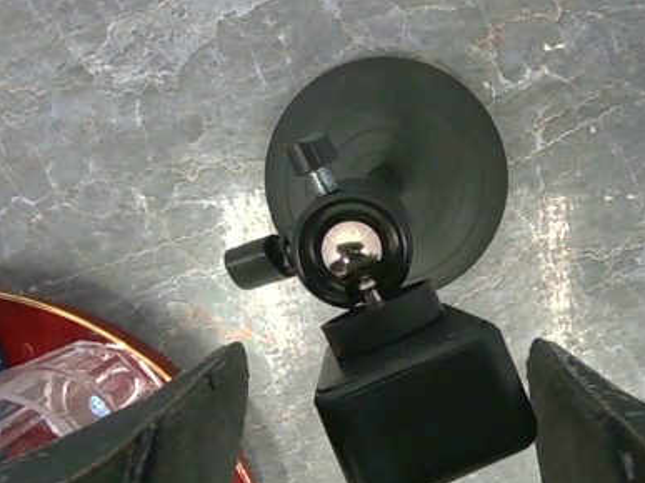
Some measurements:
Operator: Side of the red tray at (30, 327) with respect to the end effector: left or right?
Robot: Left, judging by the image.
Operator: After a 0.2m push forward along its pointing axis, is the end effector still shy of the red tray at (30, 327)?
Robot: no
